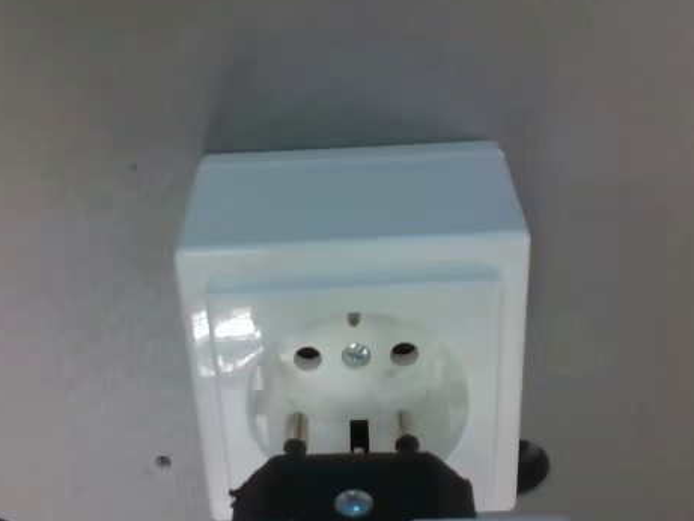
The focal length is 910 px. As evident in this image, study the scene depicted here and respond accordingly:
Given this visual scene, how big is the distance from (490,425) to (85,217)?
0.10 metres

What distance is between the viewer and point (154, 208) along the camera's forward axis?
7.90 inches

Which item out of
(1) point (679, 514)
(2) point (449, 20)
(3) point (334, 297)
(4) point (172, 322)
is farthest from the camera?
(1) point (679, 514)

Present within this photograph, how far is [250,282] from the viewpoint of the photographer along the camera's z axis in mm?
152

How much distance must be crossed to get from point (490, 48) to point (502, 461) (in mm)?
82

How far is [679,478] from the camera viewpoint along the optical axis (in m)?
0.23

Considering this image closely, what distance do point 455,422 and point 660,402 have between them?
80 millimetres

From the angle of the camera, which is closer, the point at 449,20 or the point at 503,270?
the point at 503,270

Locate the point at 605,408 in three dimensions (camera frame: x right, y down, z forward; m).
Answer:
(0.064, 0.037, 0.225)

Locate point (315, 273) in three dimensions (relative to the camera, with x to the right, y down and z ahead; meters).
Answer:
(-0.005, 0.002, 0.151)

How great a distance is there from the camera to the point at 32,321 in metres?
0.21

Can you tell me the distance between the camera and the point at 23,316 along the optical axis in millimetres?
213

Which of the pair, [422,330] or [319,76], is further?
[319,76]

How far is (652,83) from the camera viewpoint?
0.621 ft

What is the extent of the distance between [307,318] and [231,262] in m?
0.02

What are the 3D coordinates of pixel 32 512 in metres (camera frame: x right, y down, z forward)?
(-0.083, 0.067, 0.239)

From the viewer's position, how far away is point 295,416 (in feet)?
0.56

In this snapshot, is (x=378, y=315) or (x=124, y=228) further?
(x=124, y=228)

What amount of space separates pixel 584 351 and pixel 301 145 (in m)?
0.08

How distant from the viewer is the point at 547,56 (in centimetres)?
18.6

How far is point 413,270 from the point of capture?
0.15 meters

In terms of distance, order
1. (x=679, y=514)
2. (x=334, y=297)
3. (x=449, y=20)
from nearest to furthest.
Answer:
(x=334, y=297) → (x=449, y=20) → (x=679, y=514)

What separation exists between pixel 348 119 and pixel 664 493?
0.426ft
